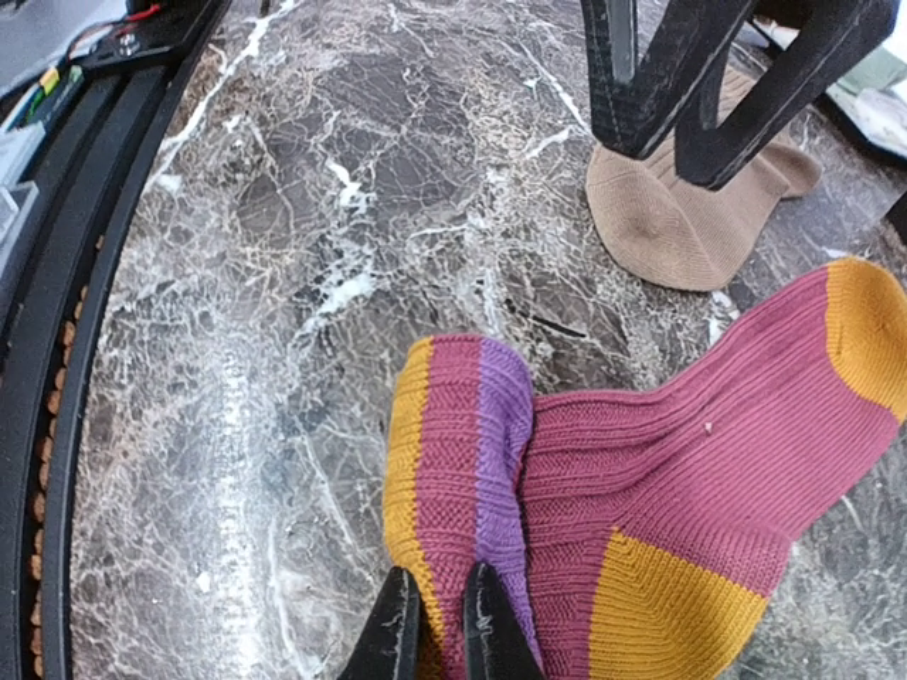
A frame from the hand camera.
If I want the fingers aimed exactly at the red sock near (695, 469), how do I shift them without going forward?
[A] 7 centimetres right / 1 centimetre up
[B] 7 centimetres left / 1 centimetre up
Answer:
[A]
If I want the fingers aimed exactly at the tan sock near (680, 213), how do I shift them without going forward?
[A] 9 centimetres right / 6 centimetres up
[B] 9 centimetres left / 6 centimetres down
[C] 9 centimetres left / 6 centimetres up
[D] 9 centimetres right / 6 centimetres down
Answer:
[A]
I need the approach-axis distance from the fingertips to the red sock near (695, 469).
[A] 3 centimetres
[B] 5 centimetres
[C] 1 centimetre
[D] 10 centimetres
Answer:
[A]
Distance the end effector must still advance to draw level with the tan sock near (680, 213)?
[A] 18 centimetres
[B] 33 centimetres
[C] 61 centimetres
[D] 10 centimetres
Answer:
[D]
